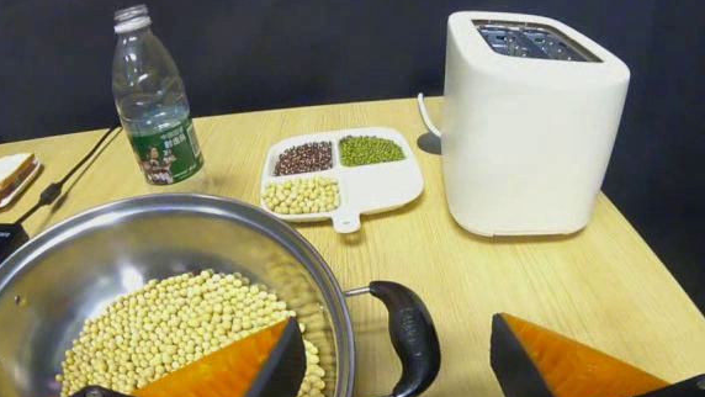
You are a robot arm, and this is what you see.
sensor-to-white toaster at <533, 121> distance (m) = 0.23
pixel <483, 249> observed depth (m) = 0.29
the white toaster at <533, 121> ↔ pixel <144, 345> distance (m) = 0.31
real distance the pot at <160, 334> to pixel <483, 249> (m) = 0.25
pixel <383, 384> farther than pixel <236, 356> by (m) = 0.09
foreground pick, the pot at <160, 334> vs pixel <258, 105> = pot at <160, 334>
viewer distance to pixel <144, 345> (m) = 0.22
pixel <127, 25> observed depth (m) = 0.24
